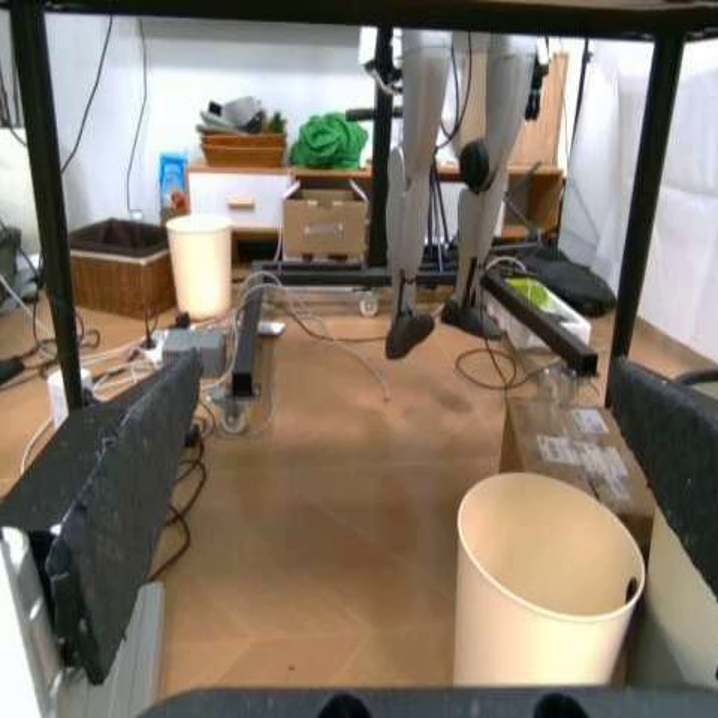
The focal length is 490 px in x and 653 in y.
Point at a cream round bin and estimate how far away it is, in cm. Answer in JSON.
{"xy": [548, 575], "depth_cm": 71.8}
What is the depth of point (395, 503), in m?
1.073
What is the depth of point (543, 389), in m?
1.459
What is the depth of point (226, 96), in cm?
238.0
